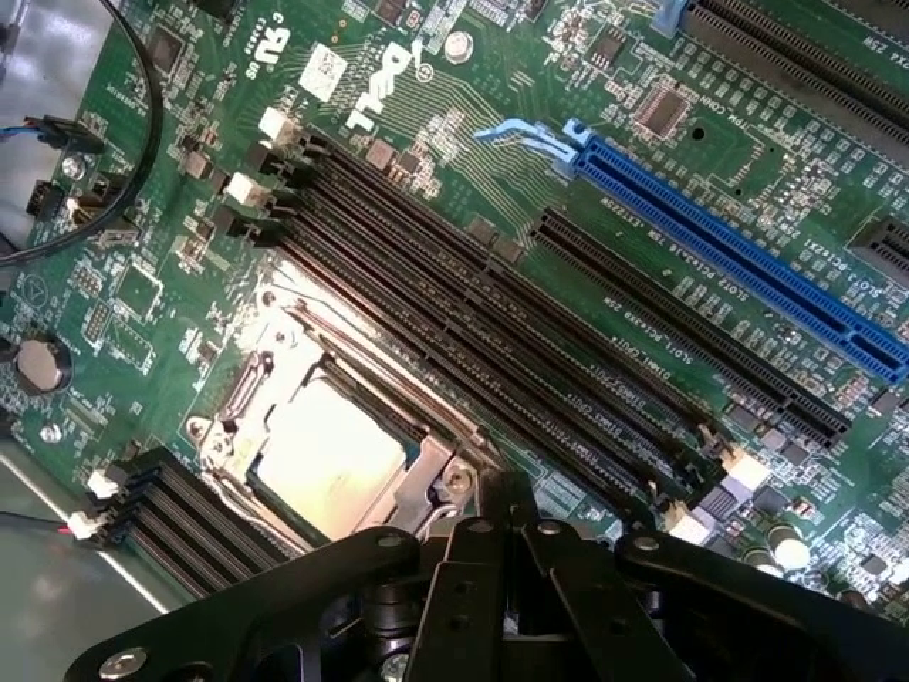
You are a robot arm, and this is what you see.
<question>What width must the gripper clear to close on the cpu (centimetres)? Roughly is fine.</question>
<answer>4cm</answer>
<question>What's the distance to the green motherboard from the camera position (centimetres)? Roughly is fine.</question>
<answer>15cm</answer>
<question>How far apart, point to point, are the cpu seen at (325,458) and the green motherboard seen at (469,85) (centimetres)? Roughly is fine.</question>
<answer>12cm</answer>
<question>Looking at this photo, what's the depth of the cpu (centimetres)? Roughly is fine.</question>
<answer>17cm</answer>
